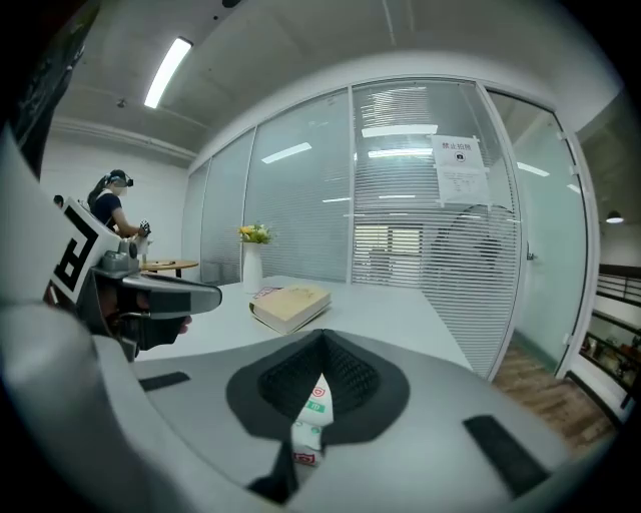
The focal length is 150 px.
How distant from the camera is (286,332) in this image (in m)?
0.341

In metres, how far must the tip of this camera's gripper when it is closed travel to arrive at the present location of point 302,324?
0.314

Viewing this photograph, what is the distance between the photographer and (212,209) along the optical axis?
5.647ft

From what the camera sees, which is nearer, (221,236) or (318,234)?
(318,234)

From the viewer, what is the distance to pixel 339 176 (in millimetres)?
978

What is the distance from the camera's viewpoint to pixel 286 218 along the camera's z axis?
1169 mm

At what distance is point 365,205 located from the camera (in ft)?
2.991

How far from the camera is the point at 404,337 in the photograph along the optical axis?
0.332m

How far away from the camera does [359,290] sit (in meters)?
0.789

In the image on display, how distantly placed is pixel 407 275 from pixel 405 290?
0.094 metres

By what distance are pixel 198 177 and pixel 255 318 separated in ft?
9.890

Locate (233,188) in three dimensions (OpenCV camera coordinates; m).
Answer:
(-1.033, -0.779, 1.504)

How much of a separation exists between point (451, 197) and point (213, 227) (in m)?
2.384

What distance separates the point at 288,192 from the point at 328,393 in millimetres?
1257

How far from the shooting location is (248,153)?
1409mm

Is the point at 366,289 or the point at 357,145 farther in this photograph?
the point at 357,145

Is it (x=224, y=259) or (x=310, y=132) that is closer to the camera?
(x=310, y=132)

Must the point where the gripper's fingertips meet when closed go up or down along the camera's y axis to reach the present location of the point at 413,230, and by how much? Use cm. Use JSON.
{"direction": "up", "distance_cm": 20.2}

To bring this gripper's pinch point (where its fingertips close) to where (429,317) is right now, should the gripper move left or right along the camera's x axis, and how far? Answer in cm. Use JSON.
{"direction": "right", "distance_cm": 36.1}

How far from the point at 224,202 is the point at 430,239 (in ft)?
6.746

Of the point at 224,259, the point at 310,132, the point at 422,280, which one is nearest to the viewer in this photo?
the point at 422,280

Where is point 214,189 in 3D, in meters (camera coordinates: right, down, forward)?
(-1.498, -0.919, 1.718)

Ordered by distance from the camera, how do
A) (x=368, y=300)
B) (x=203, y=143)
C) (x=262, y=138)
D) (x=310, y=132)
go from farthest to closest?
(x=203, y=143)
(x=262, y=138)
(x=310, y=132)
(x=368, y=300)

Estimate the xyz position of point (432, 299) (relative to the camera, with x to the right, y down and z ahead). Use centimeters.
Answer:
(62.9, 24.7, 75.6)

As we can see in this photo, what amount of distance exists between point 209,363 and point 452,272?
3.508 feet

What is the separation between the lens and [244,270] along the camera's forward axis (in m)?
0.664

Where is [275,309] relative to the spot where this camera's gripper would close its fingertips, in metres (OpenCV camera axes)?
(-0.120, 0.085, 0.271)
